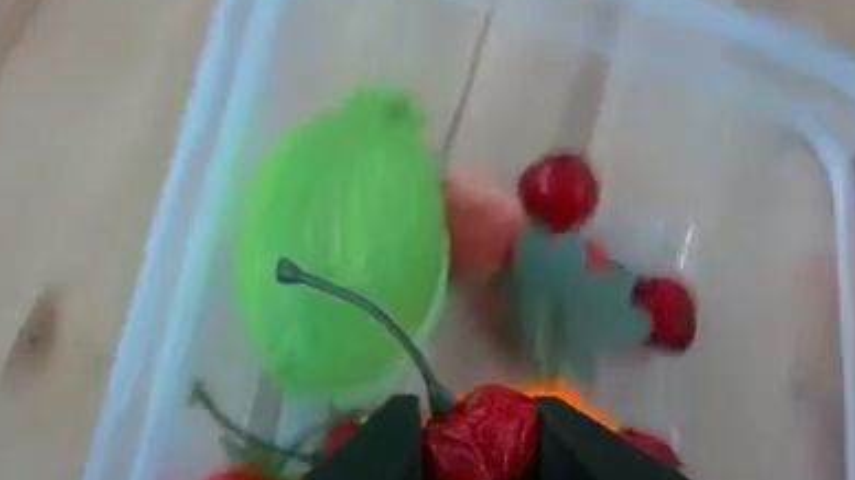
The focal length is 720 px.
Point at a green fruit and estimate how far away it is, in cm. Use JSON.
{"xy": [340, 263], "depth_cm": 14.8}
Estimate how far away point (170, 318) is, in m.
0.182
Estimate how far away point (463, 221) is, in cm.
18.5
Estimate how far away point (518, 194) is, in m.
0.207
